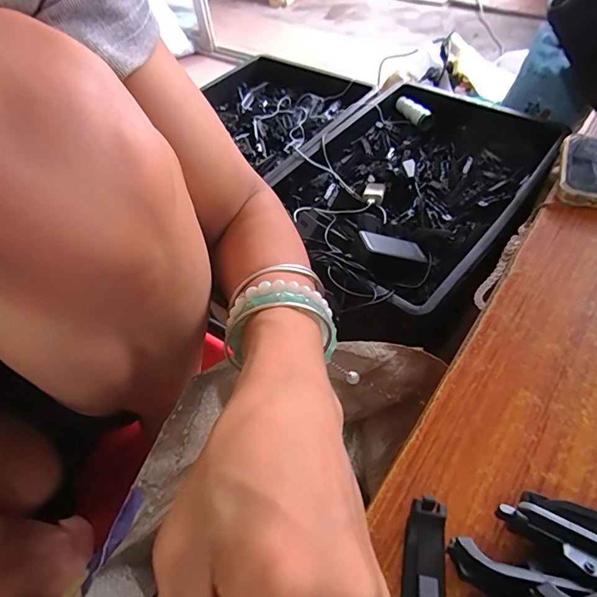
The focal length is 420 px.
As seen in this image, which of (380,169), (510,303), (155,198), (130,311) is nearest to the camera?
(155,198)

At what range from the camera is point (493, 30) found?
1.79 metres

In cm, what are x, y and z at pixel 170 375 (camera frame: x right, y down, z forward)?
(-8.0, 4.8, 26.3)

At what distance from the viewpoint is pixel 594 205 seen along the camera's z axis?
1.036 feet

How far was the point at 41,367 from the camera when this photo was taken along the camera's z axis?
18.8 centimetres

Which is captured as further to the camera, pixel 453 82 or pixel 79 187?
pixel 453 82

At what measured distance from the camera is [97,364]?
0.20 metres

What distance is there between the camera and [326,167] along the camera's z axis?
0.87 meters

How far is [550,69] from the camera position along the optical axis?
0.89 meters

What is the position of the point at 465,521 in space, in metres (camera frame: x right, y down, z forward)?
(0.081, 0.109, 0.203)

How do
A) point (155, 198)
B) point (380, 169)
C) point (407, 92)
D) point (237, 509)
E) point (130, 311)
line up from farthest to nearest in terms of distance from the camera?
point (407, 92), point (380, 169), point (130, 311), point (155, 198), point (237, 509)

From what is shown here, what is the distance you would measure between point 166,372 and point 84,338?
0.08m

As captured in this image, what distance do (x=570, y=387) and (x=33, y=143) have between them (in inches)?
10.98

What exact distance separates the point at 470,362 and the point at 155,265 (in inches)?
7.41

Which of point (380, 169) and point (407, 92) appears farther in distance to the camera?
point (407, 92)

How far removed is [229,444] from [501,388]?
17.6 centimetres

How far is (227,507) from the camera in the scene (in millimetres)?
117

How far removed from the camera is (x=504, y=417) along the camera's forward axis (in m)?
0.23

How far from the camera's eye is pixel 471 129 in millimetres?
940

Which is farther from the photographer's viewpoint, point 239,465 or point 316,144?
point 316,144

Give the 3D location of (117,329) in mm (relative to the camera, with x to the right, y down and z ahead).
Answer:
(-82, 14, 189)

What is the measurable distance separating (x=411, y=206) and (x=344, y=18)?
1.73 m

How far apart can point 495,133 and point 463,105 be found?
9.5 centimetres
